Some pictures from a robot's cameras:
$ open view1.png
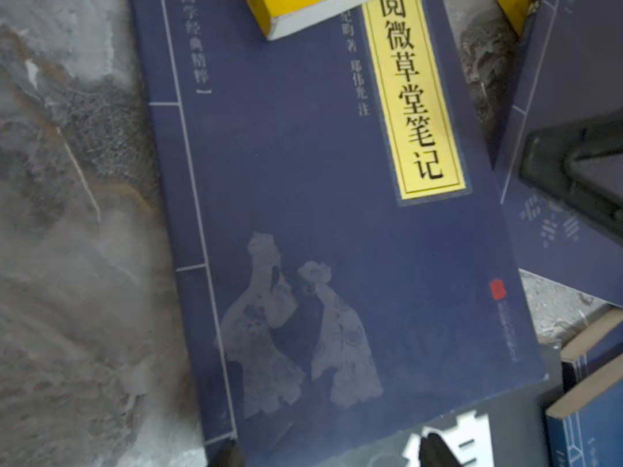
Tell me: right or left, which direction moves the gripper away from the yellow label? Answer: Left.
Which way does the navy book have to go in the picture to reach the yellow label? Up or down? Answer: Up.
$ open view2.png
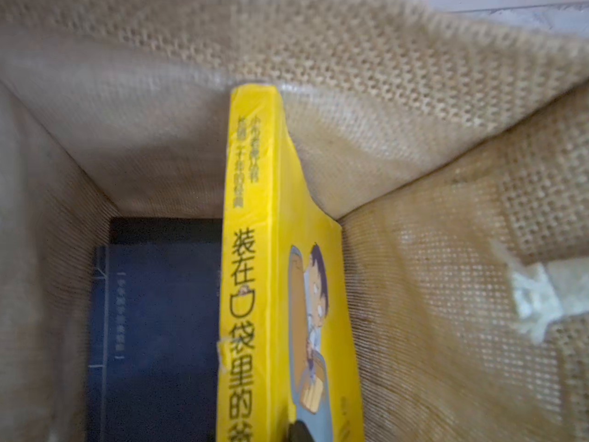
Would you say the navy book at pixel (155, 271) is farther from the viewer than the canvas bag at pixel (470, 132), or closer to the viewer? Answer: Farther.
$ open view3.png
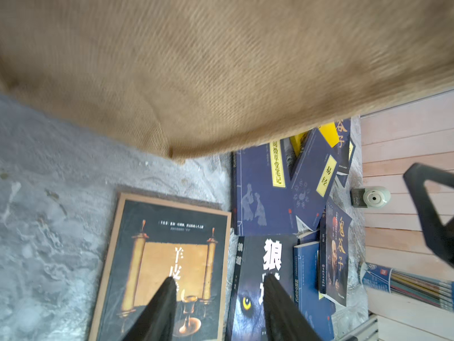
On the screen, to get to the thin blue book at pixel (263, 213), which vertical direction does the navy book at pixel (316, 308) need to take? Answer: Up.
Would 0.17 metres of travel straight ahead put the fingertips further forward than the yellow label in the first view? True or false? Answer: True.
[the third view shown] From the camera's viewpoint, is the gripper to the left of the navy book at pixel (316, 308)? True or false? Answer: True.
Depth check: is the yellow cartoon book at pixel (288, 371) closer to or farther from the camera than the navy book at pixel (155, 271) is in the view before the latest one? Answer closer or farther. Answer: Closer.
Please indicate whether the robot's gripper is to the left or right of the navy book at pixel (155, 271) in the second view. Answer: Right.
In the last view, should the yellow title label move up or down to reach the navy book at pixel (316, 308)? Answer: Down.
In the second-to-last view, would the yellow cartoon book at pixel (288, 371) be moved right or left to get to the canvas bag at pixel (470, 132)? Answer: Right.
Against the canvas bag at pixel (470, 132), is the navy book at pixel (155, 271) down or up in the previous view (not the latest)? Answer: Down.
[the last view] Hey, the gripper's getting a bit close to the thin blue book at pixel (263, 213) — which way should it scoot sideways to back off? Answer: Left.
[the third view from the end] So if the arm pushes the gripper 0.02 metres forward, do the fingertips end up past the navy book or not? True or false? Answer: False.
